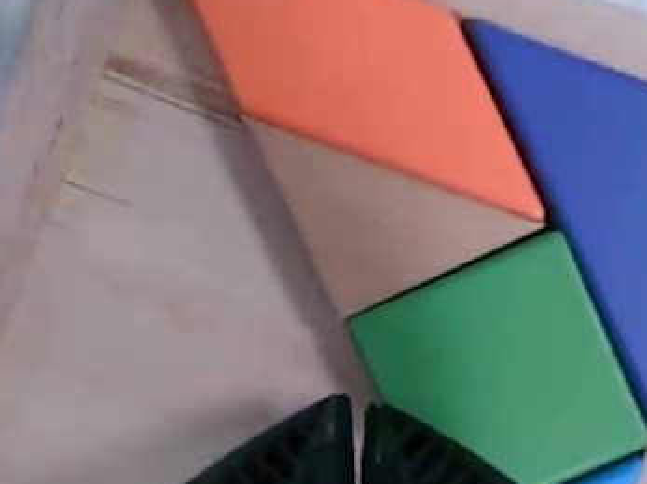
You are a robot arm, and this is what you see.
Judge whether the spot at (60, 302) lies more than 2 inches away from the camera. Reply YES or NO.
YES
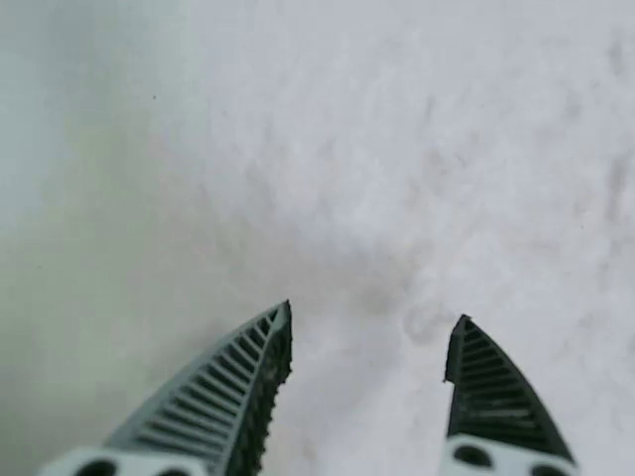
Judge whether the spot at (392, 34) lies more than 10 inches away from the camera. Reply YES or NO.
NO
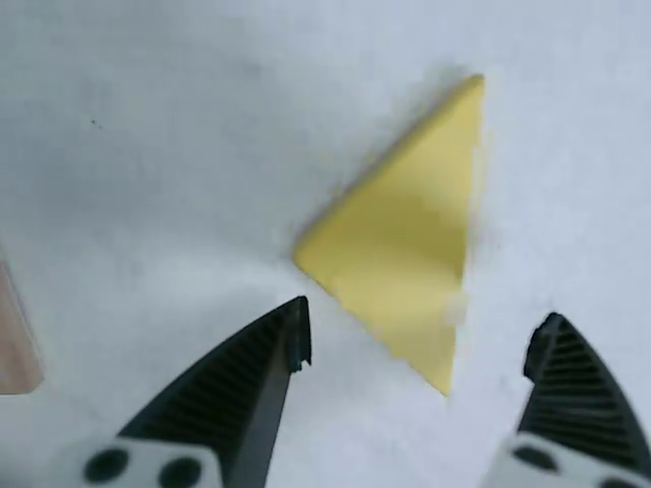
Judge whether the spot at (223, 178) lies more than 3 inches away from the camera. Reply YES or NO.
YES
